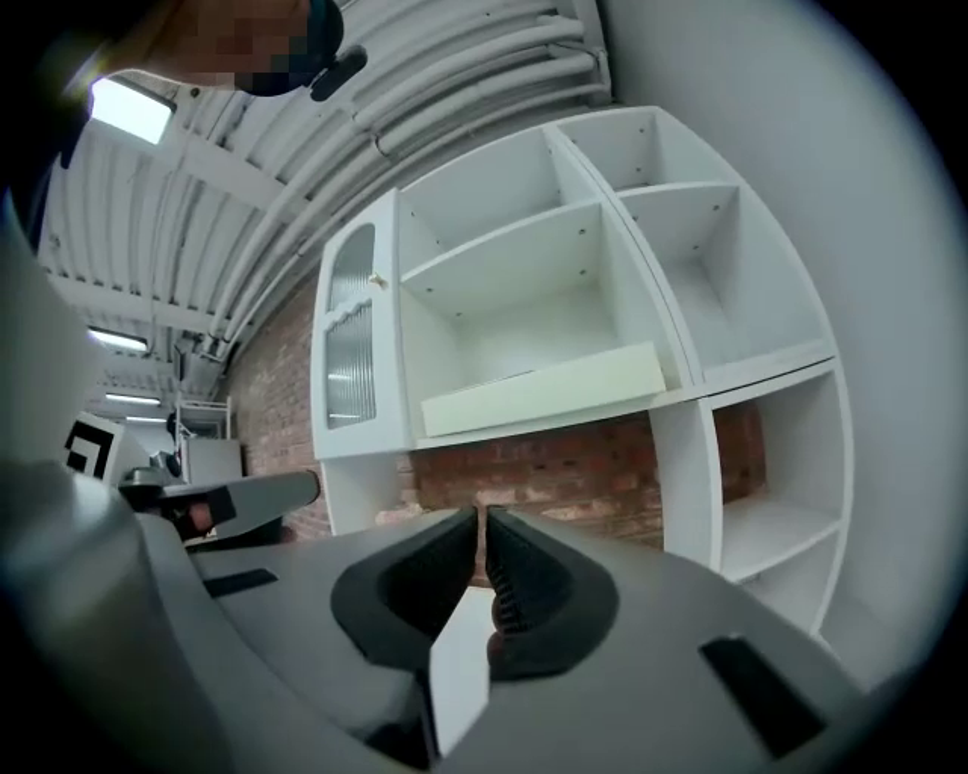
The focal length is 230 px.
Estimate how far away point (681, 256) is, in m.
0.40
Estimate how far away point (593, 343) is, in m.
0.49
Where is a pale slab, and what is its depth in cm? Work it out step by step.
Position in the image: (543, 392)
Endpoints: (537, 370), (547, 415)
Span in the image = sqrt((547 - 537)^2 + (415 - 370)^2) = 46 px
Actual span ≈ 5.7 cm
Depth = focal length * actual span / span in the image = 230 * 5.7 / 46 = 28.5 cm
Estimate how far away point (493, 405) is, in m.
0.30
